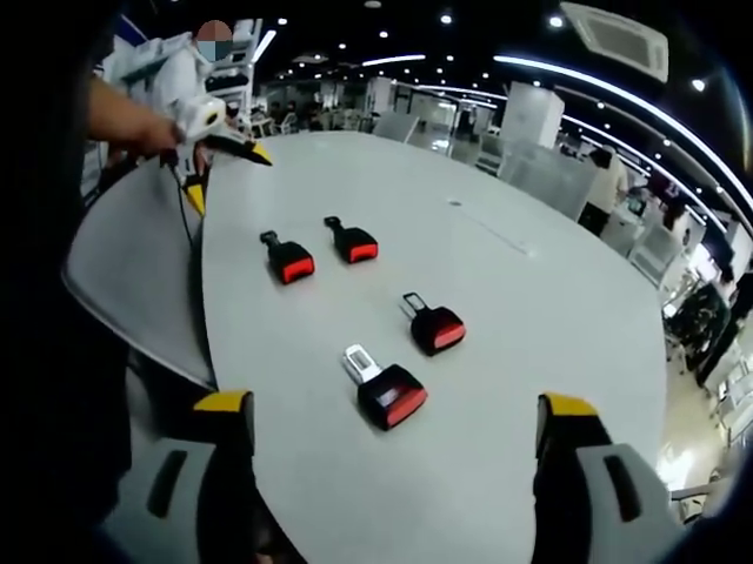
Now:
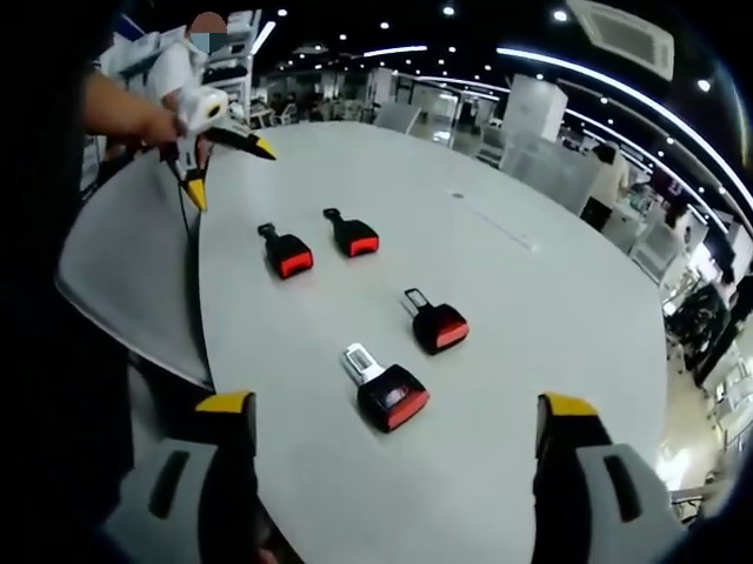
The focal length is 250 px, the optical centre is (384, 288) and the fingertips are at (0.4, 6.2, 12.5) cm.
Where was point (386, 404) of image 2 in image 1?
[385, 403]
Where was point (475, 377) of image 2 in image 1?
[473, 377]
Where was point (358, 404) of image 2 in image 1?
[358, 403]
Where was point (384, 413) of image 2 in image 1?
[383, 410]
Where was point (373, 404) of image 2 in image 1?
[373, 403]
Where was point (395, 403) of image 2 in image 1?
[394, 401]
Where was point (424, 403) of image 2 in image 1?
[422, 401]
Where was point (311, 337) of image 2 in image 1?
[312, 340]
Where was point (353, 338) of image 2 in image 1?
[353, 340]
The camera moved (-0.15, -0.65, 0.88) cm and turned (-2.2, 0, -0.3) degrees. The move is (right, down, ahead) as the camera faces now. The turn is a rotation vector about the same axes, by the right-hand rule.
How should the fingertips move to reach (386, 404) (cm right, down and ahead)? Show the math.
Same point in image 1: (385, 403)
Lens distortion: too large to triangulate
Estimated depth ≈ 18.8 cm
Right of the camera ≈ 0.2 cm
Down from the camera ≈ 9.5 cm
From the fingertips = (right, down, depth) - fingertips = (0.2, 9.5, 18.8) - (0.4, 6.2, 12.5) = (-0.2, 3.3, 6.3) cm
Is that point where the fingertips would close? no
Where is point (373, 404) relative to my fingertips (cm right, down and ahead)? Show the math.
Same point in image 1: (373, 403)
Lens distortion: too large to triangulate
Estimated depth ≈ 18.9 cm
Right of the camera ≈ -0.9 cm
Down from the camera ≈ 9.5 cm
From the fingertips = (right, down, depth) - fingertips = (-0.9, 9.5, 18.9) - (0.4, 6.2, 12.5) = (-1.3, 3.3, 6.4) cm
Is that point where the fingertips would close? no
